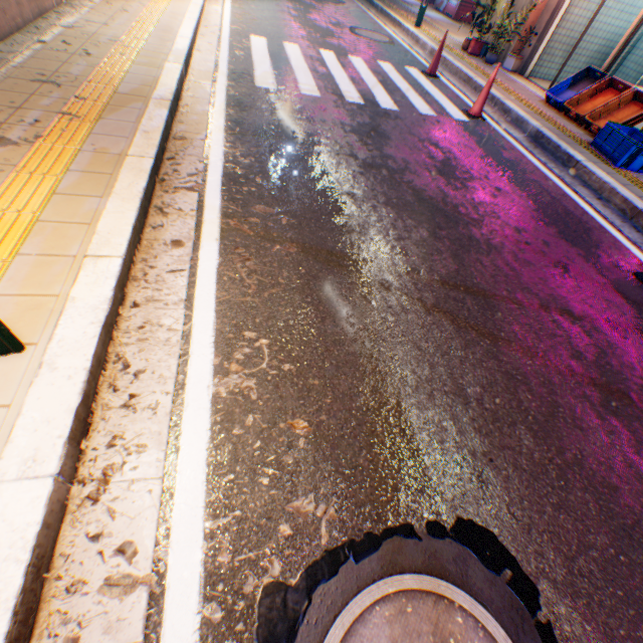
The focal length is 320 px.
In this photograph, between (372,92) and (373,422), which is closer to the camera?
(373,422)

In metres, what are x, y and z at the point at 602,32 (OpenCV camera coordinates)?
(7.49, -7.70, 8.57)

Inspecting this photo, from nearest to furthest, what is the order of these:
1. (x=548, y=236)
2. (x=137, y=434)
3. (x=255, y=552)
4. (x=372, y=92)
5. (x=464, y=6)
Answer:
(x=255, y=552)
(x=137, y=434)
(x=548, y=236)
(x=372, y=92)
(x=464, y=6)

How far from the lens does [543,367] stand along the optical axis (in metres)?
2.56

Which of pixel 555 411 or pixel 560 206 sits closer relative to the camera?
pixel 555 411

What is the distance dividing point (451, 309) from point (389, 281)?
1.92 feet

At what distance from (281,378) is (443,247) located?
2299 millimetres

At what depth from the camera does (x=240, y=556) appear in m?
1.47

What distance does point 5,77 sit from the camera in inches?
134

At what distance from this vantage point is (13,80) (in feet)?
11.2

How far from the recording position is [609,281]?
11.7 ft

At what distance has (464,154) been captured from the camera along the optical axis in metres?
5.12

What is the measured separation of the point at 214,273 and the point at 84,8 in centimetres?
649

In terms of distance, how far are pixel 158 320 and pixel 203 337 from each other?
0.32m

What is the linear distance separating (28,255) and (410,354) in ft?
8.61

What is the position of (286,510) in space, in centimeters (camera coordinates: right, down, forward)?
(-17, 95, 162)

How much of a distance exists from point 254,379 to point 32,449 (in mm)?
1064

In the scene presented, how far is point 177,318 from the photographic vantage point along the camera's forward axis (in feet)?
7.18

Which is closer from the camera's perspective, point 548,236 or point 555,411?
point 555,411

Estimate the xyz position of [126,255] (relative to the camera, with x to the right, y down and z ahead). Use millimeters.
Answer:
(-1339, -451, 2203)

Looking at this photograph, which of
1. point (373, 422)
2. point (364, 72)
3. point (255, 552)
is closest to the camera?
point (255, 552)

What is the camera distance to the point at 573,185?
514 centimetres

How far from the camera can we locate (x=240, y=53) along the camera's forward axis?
6184mm
